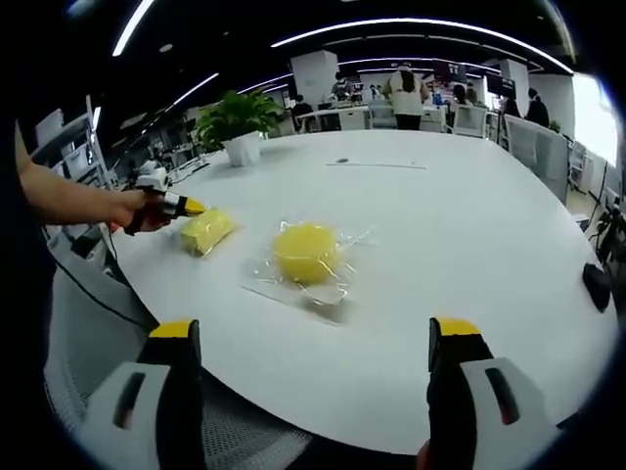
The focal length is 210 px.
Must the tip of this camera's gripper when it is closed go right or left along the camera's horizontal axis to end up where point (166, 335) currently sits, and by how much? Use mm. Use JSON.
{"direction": "left", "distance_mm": 85}

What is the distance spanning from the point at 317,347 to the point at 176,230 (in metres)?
0.46

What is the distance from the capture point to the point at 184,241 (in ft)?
1.16

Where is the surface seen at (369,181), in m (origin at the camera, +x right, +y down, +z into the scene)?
(0.127, -0.115, 0.456)

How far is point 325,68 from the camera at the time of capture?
436.3cm

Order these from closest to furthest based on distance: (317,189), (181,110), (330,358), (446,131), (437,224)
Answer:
1. (330,358)
2. (437,224)
3. (317,189)
4. (446,131)
5. (181,110)

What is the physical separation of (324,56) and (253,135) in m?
5.58

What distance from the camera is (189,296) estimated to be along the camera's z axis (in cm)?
25.9

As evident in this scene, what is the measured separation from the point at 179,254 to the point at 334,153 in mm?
582

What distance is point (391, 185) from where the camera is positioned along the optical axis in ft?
1.38

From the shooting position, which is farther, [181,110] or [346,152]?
[181,110]

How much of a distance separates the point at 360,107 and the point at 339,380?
3.52 meters

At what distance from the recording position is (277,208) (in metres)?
0.43

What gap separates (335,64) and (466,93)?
4454mm

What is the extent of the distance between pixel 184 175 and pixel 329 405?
1.26 meters

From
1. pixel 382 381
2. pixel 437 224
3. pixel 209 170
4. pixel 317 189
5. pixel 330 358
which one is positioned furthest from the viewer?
pixel 209 170

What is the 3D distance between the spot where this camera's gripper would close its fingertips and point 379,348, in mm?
84

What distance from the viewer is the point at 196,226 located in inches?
13.68

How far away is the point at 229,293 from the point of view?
256 millimetres

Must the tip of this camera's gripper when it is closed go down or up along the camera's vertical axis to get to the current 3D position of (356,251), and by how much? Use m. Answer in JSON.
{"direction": "up", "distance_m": 0.028}

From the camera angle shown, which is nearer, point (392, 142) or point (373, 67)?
point (392, 142)

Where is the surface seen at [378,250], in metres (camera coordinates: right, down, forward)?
(0.087, 0.026, 0.274)

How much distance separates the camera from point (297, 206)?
417 mm

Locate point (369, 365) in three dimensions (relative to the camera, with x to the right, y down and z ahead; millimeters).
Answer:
(50, 122, 153)

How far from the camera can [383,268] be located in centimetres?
24.5

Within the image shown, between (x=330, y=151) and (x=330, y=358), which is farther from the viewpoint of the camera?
(x=330, y=151)

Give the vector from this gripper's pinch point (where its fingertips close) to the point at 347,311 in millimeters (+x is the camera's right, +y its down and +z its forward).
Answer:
(24, 31, 80)
